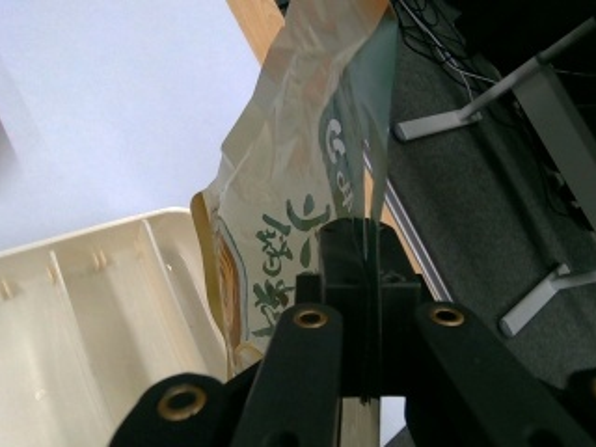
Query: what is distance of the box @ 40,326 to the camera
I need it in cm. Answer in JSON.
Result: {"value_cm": 24.5}
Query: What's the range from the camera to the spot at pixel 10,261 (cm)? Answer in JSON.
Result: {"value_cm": 21.5}
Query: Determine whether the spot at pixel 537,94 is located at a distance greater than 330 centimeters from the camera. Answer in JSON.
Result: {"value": false}
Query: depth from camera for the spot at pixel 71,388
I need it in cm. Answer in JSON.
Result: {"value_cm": 24.2}
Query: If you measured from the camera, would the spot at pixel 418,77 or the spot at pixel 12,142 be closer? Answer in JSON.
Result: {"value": "spot at pixel 12,142"}
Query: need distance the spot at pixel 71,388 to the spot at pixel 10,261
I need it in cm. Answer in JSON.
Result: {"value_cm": 8.2}
